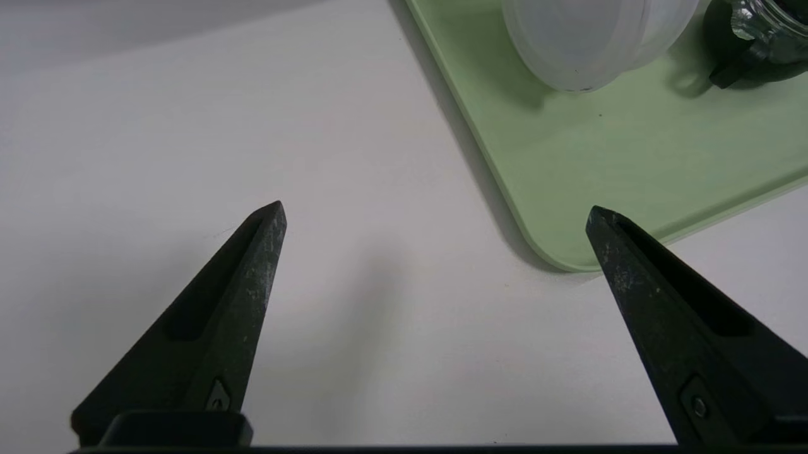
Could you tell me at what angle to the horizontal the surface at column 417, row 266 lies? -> roughly 0 degrees
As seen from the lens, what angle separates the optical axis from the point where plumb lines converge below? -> roughly 18 degrees
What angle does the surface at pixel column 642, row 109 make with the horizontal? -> roughly 0 degrees
